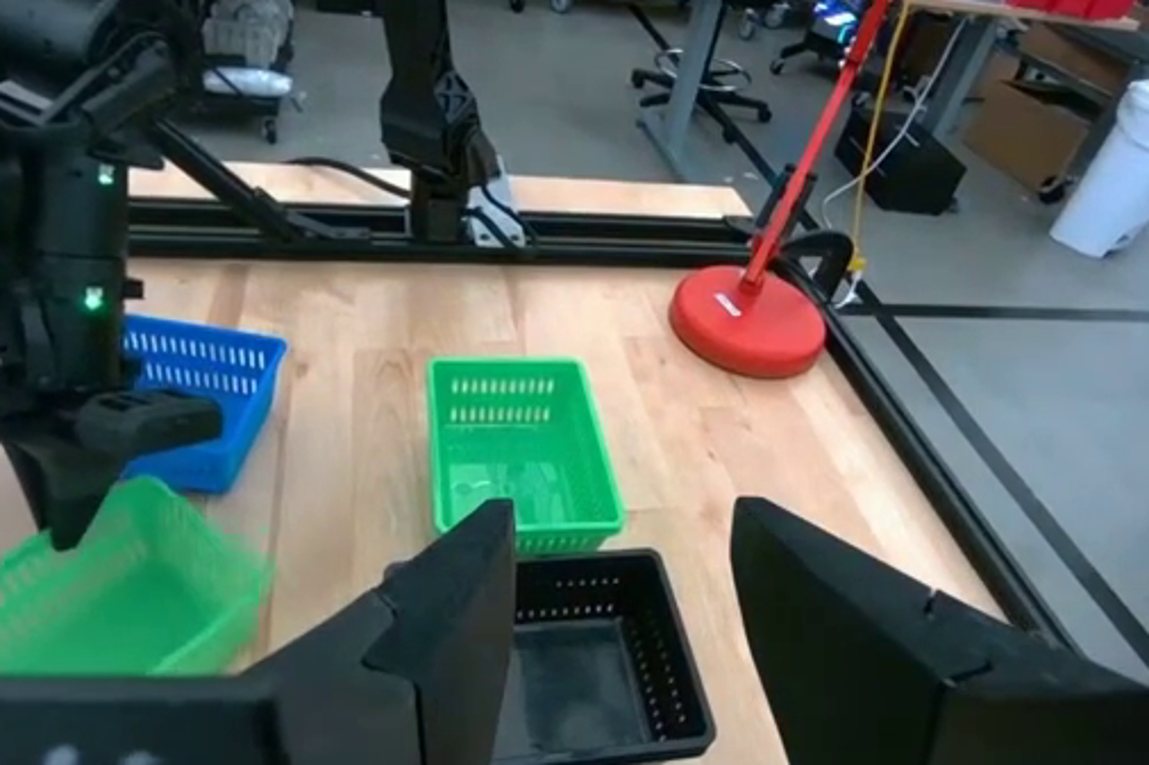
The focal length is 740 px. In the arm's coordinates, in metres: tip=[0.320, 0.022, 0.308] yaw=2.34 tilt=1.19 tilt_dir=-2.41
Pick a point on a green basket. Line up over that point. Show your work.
Green basket: at (516, 441)
Spot straight below the gripper: below the image
Error right in the image ≈ -0.008 m
Error up in the image ≈ 0.314 m
Image right, in the arm's axes = (cos(yaw), sin(yaw)) = (cos(2.34), sin(2.34)) = (-0.696, 0.718)
Image up, in the arm's axes = (-sin(yaw), cos(yaw)) = (-0.718, -0.696)
Move = error right · image right + error up · image up = -0.008 · (-0.696, 0.718) + 0.314 · (-0.718, -0.696) = (-0.220, -0.224) m
New position = tip + move = (0.320, 0.022) + (-0.220, -0.224) = (0.100, -0.202) m
Length of the move = √((-0.220)² + (-0.224)²) = 0.314 m
Lined up before the move (within 0.02 m)? 0.314 ≥ 0.02, so no
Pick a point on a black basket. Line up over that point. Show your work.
Black basket: at (602, 711)
Spot straight below the gripper: below the image
Error right in the image ≈ 0.048 m
Error up in the image ≈ 0.115 m
Image right, in the arm's axes = (cos(yaw), sin(yaw)) = (cos(2.34), sin(2.34)) = (-0.696, 0.718)
Image up, in the arm's axes = (-sin(yaw), cos(yaw)) = (-0.718, -0.696)
Move = error right · image right + error up · image up = 0.048 · (-0.696, 0.718) + 0.115 · (-0.718, -0.696) = (-0.116, -0.046) m
New position = tip + move = (0.320, 0.022) + (-0.116, -0.046) = (0.204, -0.024) m
Length of the move = √((-0.116)² + (-0.046)²) = 0.125 m
Lined up before the move (within 0.02 m)? 0.125 ≥ 0.02, so no
